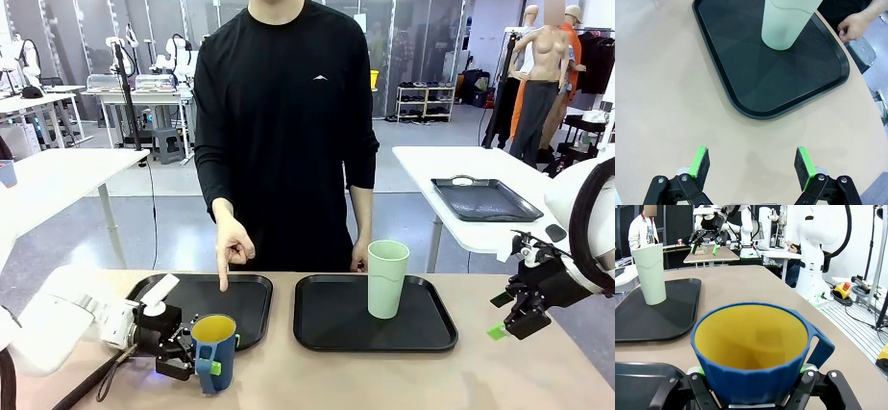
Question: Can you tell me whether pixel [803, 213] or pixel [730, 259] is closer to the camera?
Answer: pixel [730, 259]

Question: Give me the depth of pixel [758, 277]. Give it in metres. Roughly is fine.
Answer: roughly 0.60m

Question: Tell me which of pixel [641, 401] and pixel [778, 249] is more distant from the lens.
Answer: pixel [778, 249]

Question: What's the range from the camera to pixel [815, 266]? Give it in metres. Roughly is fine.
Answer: roughly 0.64m

